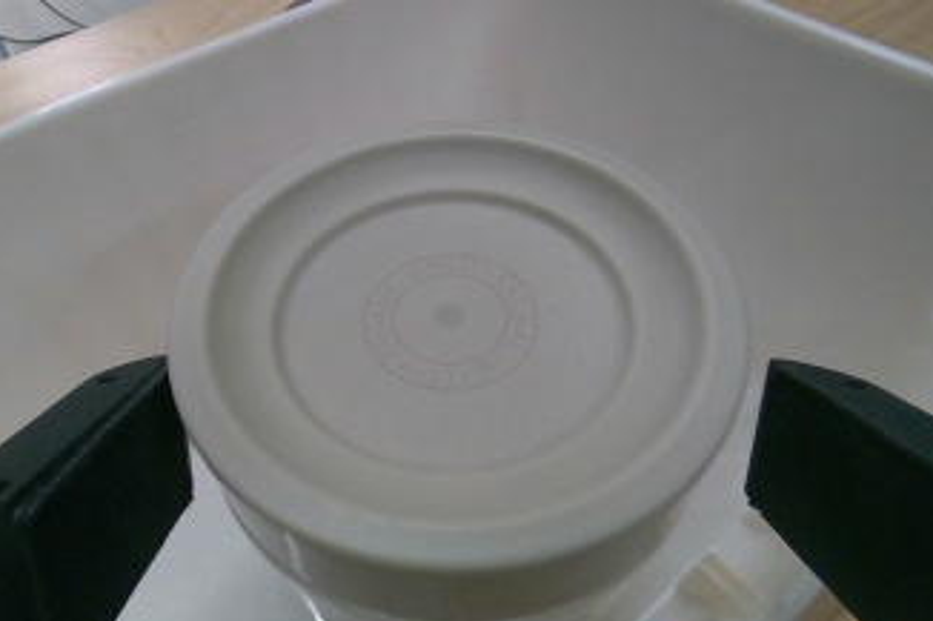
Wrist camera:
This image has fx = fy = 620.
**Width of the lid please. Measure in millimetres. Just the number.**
74

